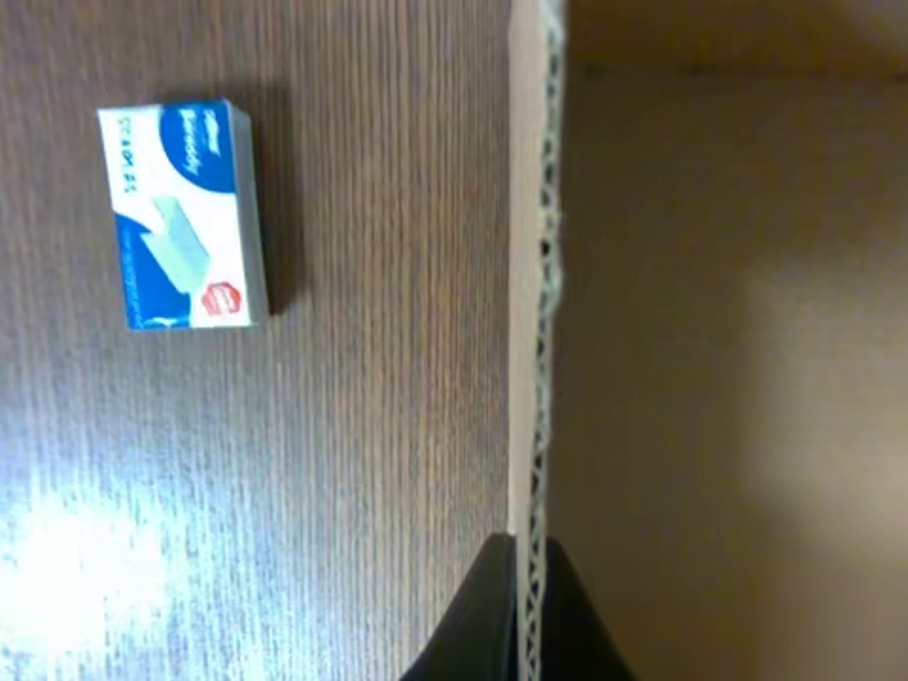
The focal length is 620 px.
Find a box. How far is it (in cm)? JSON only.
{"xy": [176, 144], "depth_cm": 13.9}
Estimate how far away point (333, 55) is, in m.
0.152
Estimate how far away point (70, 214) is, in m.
0.156
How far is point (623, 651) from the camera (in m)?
0.175
